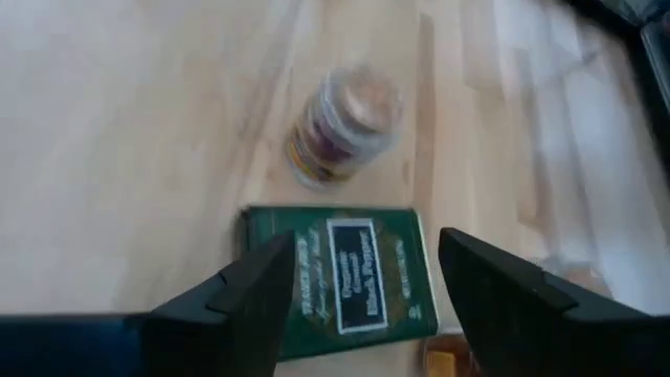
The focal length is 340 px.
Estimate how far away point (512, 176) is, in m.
0.248
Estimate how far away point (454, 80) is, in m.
0.257
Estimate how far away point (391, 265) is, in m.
0.140
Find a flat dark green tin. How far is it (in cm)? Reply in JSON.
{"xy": [340, 276], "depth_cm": 12.9}
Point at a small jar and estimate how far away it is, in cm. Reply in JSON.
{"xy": [345, 126], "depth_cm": 14.2}
